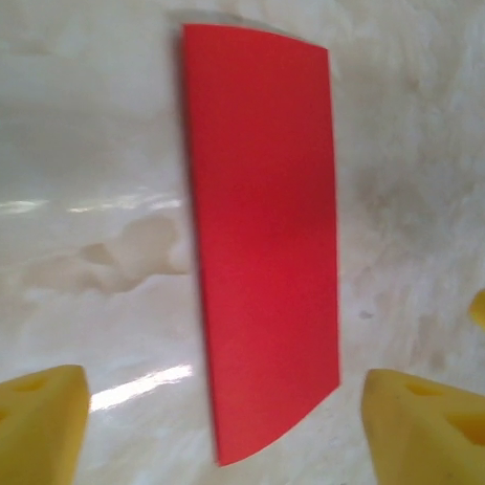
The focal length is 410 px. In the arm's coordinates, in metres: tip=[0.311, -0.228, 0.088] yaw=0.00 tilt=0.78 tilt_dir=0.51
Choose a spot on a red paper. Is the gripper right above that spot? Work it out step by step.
Red paper: pixel (256, 84)
Going straight down, the gripper lands at: (94, 315)
Error right in the image ≈ 0.076 m
Error up in the image ≈ 0.093 m
Image right, in the arm's axes = (cos(yaw), sin(yaw)) = (cos(0.00), sin(0.00)) = (1.000, 0.000)
Image up, in the arm's axes = (-sin(yaw), cos(yaw)) = (0.000, 1.000)
Move = error right × image right + error up × image up = 0.076 × (1.000, 0.000) + 0.093 × (0.000, 1.000) = (0.076, 0.093) m
Goal = tip + move = (0.311, -0.228) + (0.076, 0.093) = (0.387, -0.135) m
Distance to move = √(0.076² + 0.093²) = 0.120 m
Lined up (within 0.02 m)? 0.120 ≥ 0.02, so no
